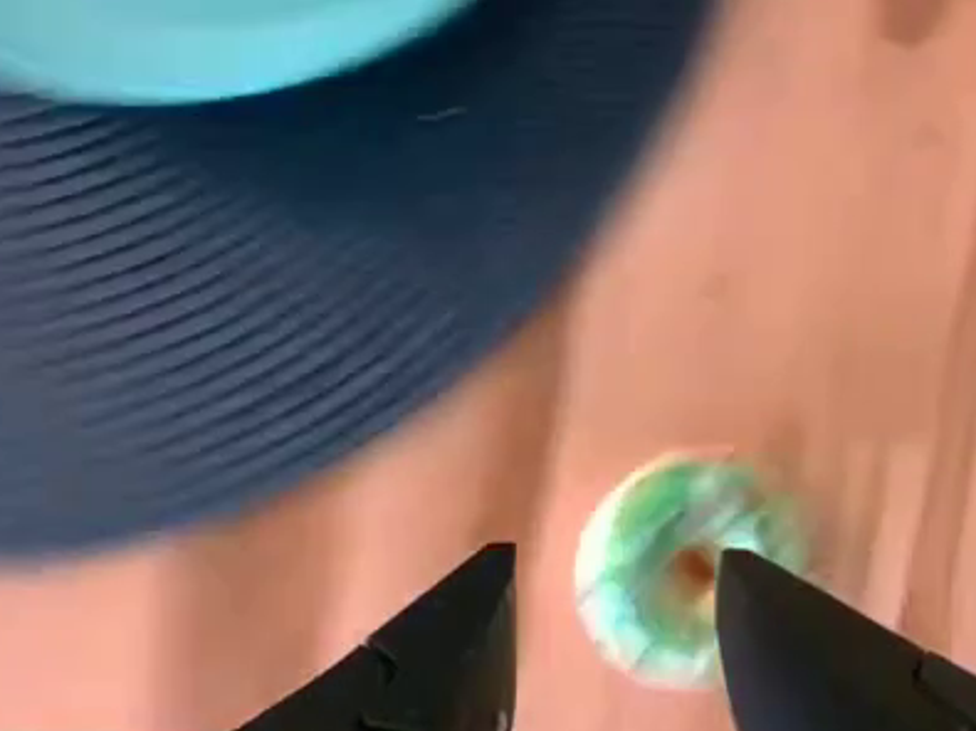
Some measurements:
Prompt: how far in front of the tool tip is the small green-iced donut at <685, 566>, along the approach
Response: Approximately 75 mm

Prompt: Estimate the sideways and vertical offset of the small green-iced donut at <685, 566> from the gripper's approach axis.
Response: Right by 19 mm; down by 37 mm

